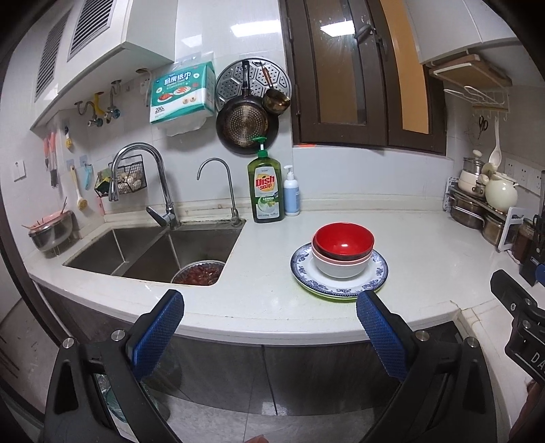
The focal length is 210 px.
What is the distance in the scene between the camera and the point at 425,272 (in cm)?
39.9

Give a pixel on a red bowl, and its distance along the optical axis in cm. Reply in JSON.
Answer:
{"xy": [343, 241], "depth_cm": 43.7}

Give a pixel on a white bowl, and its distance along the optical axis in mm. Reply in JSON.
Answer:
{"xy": [339, 268], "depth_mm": 367}

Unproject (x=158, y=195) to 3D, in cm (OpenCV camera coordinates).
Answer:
(-51.0, -16.4, 85.3)

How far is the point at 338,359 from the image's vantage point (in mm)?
359

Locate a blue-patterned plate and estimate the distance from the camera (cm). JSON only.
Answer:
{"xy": [378, 269], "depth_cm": 40.4}

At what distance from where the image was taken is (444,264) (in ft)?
1.33

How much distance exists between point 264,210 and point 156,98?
584mm

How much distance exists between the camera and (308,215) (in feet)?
2.51

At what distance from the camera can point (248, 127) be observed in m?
0.66

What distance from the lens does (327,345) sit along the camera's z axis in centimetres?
33.4

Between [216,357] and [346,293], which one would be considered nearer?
[346,293]

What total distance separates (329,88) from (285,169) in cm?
39.1

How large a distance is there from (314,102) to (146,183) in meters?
0.81

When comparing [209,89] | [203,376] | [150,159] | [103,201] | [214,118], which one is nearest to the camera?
[203,376]

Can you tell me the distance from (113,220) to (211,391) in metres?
0.99

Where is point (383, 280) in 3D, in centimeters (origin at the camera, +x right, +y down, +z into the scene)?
(22.3, 9.7, 36.2)

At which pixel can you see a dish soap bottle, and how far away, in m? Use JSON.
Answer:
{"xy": [265, 187], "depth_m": 0.671}

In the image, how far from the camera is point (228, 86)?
2.041 feet

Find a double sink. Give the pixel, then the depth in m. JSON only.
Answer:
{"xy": [153, 249], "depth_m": 0.683}

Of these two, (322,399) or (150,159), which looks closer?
(322,399)

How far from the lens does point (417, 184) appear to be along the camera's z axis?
71.5 cm
